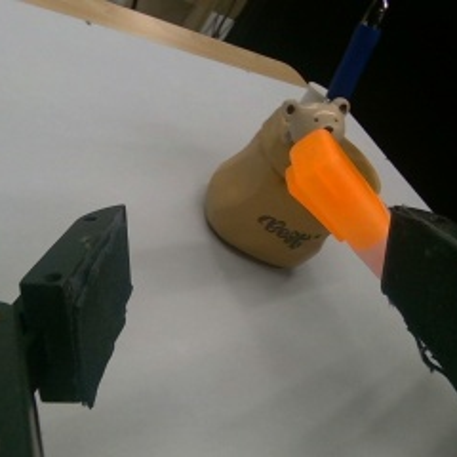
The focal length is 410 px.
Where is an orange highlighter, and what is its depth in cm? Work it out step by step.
Pixel: (328, 185)
Edge pixels: (323, 222), (369, 185)
Apparent size = √((369 - 323)² + (222 - 185)²) = 59 px
Actual size ≈ 2.0 cm
Distance = focal length · actual size / apparent size = 410 · 2.0 / 59 = 13.9 cm
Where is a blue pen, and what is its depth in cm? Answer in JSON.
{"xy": [368, 31], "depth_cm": 19.4}
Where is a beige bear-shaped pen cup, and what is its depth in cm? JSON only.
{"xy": [258, 219], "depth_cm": 24.0}
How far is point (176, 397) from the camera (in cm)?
17.8
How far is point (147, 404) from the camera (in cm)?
16.9
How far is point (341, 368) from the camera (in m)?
0.248
